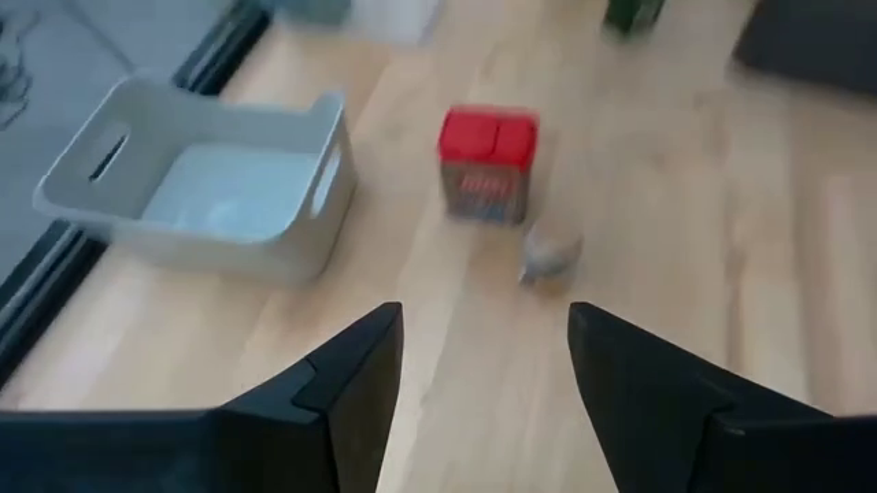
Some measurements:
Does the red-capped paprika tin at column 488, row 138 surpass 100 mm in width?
nope

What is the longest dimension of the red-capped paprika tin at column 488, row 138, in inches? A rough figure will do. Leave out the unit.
3

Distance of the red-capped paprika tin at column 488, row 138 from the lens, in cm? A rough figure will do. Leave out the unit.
30

